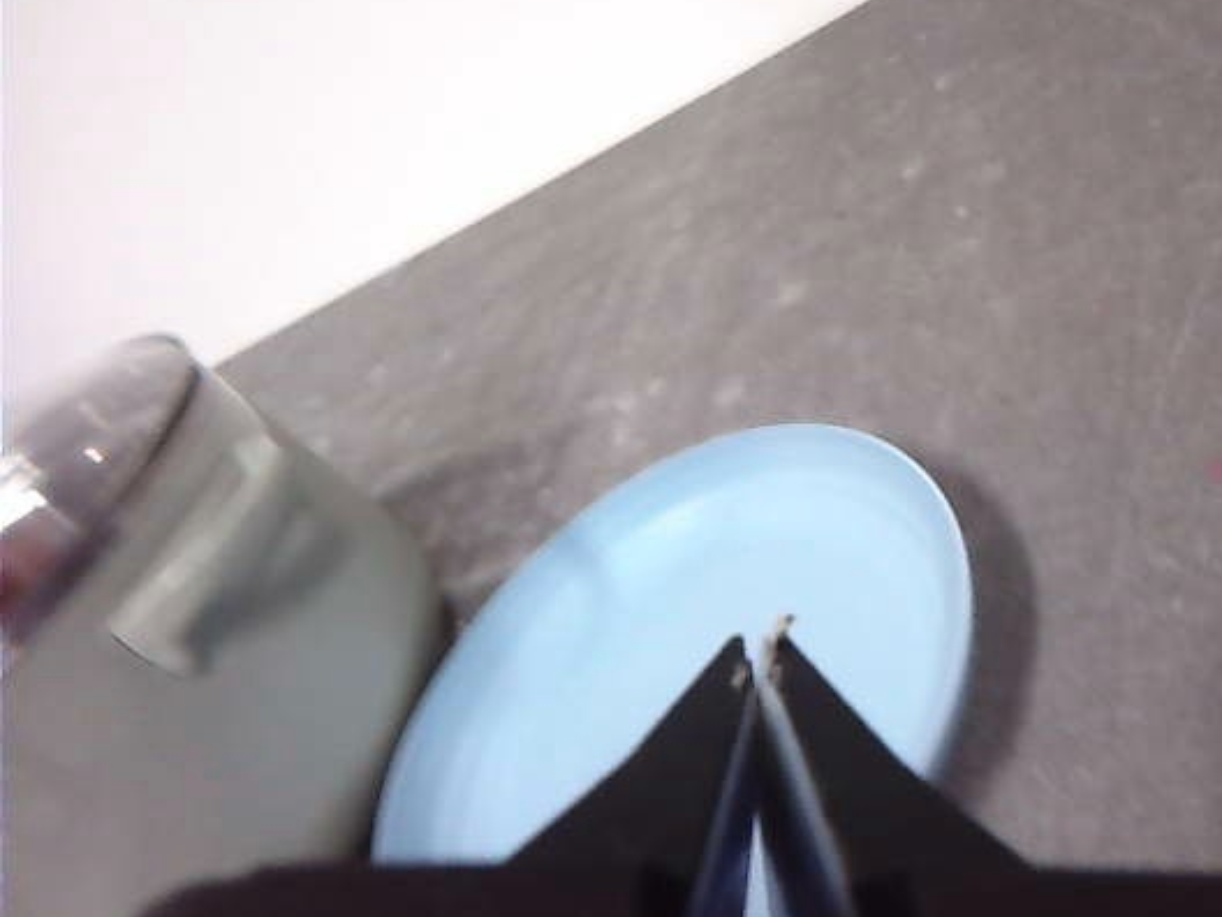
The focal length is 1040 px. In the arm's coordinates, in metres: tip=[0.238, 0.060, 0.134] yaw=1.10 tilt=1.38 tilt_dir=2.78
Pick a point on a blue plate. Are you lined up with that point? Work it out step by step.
Blue plate: at (674, 631)
Where the gripper would land if lowered straight down: below the image
Offset right in the image ≈ -0.096 m
Offset up in the image ≈ 0.163 m
Image right, in the arm's axes = (cos(yaw), sin(yaw)) = (cos(1.10), sin(1.10)) = (0.454, 0.891)
Image up, in the arm's axes = (-sin(yaw), cos(yaw)) = (-0.891, 0.454)
Move = offset right · image right + offset up · image up = -0.096 · (0.454, 0.891) + 0.163 · (-0.891, 0.454) = (-0.189, -0.012) m
Target = tip + move = (0.238, 0.060) + (-0.189, -0.012) = (0.049, 0.048) m
Distance to move = √((-0.189)² + (-0.012)²) = 0.189 m
Lined up (within 0.02 m)? 0.189 ≥ 0.02, so no
